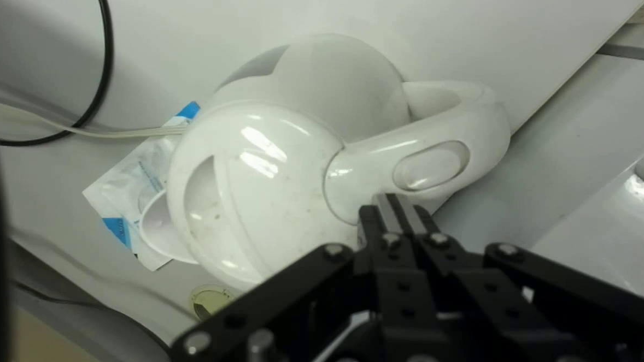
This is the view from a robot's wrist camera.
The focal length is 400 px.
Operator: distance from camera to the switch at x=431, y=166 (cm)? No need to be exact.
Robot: 18 cm
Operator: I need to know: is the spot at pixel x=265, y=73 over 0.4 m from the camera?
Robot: no
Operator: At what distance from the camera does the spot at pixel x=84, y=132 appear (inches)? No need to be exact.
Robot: 18 in
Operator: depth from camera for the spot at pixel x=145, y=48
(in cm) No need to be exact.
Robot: 43 cm
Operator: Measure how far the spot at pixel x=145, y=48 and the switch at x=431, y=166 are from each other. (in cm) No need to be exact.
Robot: 37 cm
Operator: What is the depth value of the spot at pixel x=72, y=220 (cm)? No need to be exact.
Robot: 53 cm
